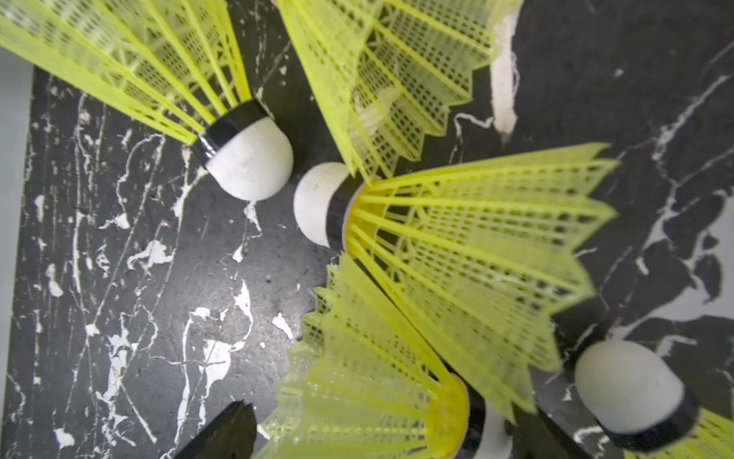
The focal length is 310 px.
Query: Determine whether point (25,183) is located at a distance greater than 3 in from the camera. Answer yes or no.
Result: Yes.
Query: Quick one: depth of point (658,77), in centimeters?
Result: Approx. 9.1 cm.
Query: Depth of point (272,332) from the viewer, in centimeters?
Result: Approx. 12.8 cm.
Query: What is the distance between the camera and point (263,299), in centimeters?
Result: Approx. 12.6 cm.
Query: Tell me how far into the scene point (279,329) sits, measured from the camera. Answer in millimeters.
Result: Approx. 127 mm.
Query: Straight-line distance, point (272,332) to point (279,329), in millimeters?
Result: Approx. 3 mm.
